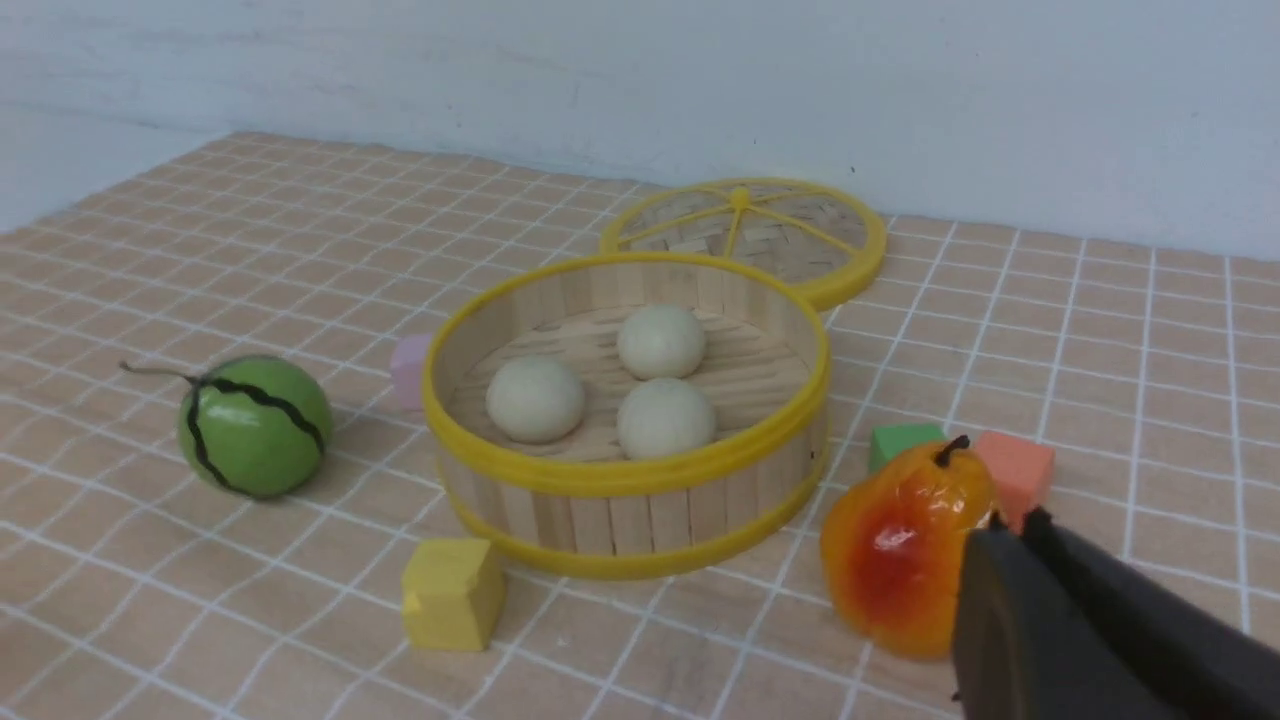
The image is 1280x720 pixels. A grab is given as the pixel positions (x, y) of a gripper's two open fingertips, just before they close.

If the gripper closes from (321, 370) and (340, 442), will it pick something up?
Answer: No

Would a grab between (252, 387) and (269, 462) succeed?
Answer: Yes

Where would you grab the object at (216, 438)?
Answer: [[176, 458], [326, 384]]

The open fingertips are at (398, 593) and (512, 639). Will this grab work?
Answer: Yes

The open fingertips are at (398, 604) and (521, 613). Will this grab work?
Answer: Yes

